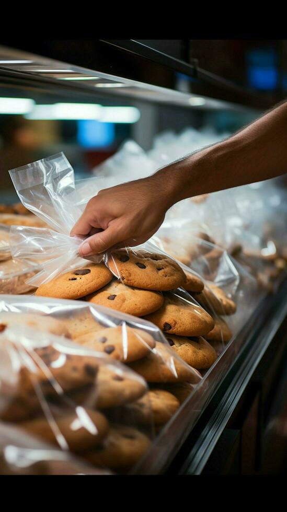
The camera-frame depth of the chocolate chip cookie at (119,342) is 90.5 centimetres.
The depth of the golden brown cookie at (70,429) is 79.7 centimetres.
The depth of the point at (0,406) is 78.7 centimetres.
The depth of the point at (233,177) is 120.8 centimetres.
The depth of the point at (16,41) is 89.6 centimetres.
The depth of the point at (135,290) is 104.5 centimetres.
